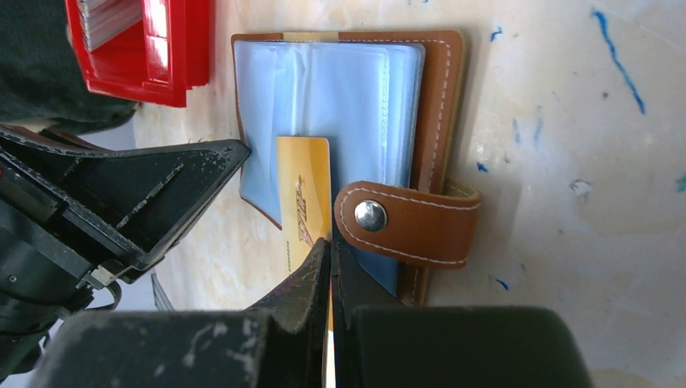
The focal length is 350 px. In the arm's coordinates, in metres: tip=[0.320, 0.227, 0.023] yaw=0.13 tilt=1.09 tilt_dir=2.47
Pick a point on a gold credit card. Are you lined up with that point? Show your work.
Gold credit card: at (304, 198)
Spot straight below the gripper: (353, 240)
Error right in the image ≈ -0.020 m
Error up in the image ≈ 0.017 m
Image right, in the arm's axes = (cos(yaw), sin(yaw)) = (cos(0.13), sin(0.13)) = (0.992, 0.130)
Image up, in the arm's axes = (-sin(yaw), cos(yaw)) = (-0.130, 0.992)
Move = error right × image right + error up × image up = -0.020 × (0.992, 0.130) + 0.017 × (-0.130, 0.992) = (-0.022, 0.014) m
New position = tip + move = (0.320, 0.227) + (-0.022, 0.014) = (0.298, 0.241) m
Distance to move = √((-0.022)² + 0.014²) = 0.026 m
Lined up (within 0.02 m)? 0.026 ≥ 0.02, so no
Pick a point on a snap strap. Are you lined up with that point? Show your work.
Snap strap: at (404, 222)
Spot straight below the gripper: (353, 240)
Error right in the image ≈ 0.050 m
Error up in the image ≈ 0.022 m
Image right, in the arm's axes = (cos(yaw), sin(yaw)) = (cos(0.13), sin(0.13)) = (0.992, 0.130)
Image up, in the arm's axes = (-sin(yaw), cos(yaw)) = (-0.130, 0.992)
Move = error right × image right + error up × image up = 0.050 × (0.992, 0.130) + 0.022 × (-0.130, 0.992) = (0.047, 0.028) m
New position = tip + move = (0.320, 0.227) + (0.047, 0.028) = (0.367, 0.255) m
Distance to move = √(0.047² + 0.028²) = 0.055 m
Lined up (within 0.02 m)? 0.055 ≥ 0.02, so no
